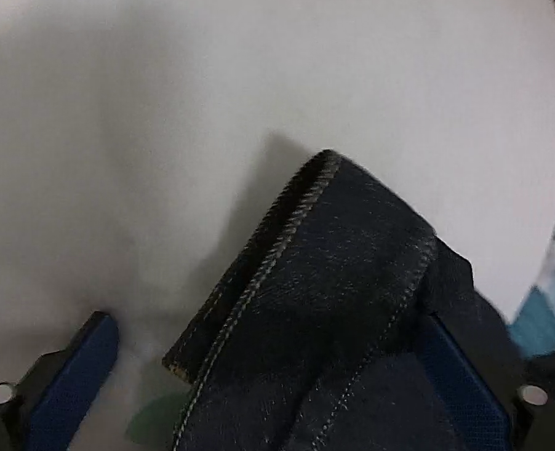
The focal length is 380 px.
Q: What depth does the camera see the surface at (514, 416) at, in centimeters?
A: Depth: 6.2 cm.
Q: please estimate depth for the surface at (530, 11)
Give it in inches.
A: 5.8 in.
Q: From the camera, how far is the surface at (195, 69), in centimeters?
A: That's 10.0 cm.
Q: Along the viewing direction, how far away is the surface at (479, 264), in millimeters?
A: 139 mm or so.
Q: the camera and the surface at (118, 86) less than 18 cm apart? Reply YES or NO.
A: YES
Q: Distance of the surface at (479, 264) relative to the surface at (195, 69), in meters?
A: 0.129 m or so.
